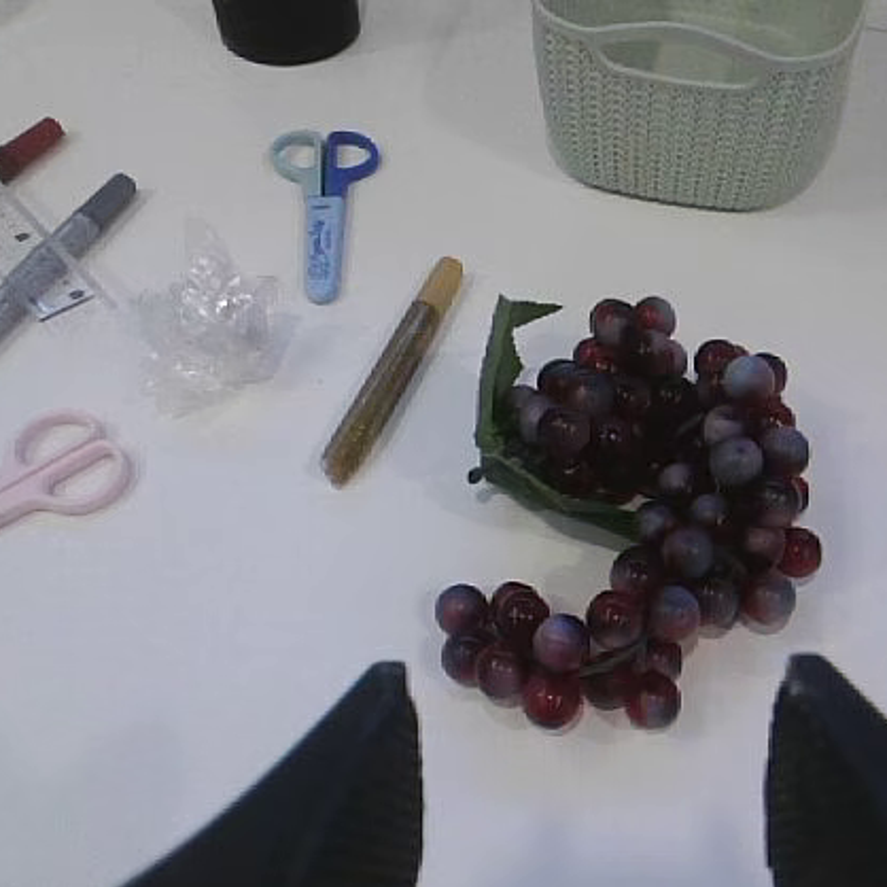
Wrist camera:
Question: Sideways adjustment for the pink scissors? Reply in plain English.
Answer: 21.0 centimeters left to line up with the pink scissors.

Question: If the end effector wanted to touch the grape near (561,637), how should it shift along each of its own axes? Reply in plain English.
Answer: In the gripper frame, the offset from the fingertips to the grape near (561,637) is 0.6 centimeters left, 11.3 centimeters down and 18.0 centimeters forward.

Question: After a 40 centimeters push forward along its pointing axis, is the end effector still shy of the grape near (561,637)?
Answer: No.

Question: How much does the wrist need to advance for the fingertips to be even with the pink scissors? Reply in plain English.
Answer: Something like 26.8 centimeters.

